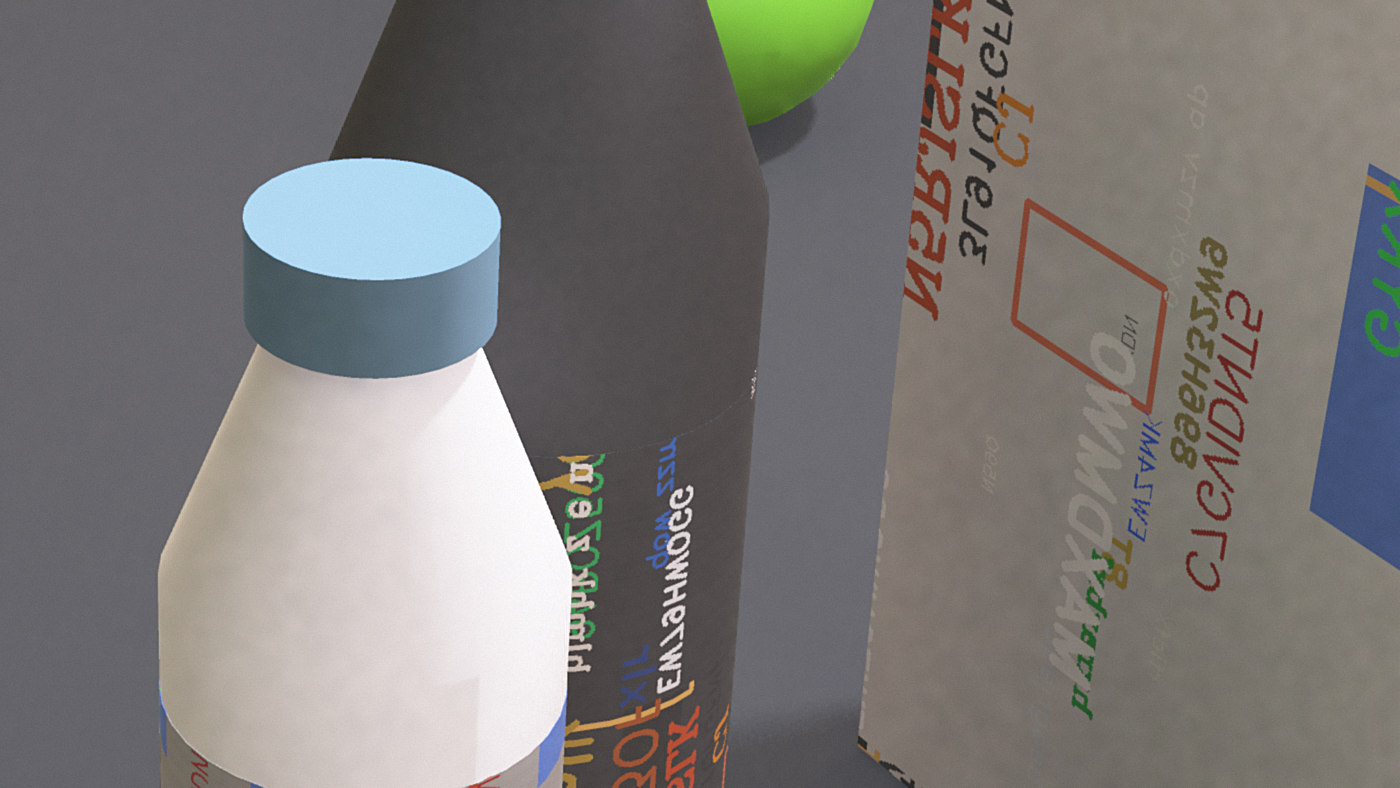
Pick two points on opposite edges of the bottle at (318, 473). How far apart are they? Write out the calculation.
Physical size ~ 4.0 cm
Edges: (199, 473), (533, 473)
Apparent size = 533 - 199 = 334 px
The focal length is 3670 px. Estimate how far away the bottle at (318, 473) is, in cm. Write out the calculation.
Depth = focal length * physical size / apparent size = 3670 * 4.0 / 334 = 44.0 cm
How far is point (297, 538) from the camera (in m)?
0.429
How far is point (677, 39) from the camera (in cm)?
46.5
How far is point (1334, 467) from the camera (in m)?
0.503
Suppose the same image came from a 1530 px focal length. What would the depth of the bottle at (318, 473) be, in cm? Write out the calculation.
Depth = focal length * physical size / apparent size = 1530 * 4.0 / 334 = 18.3 cm
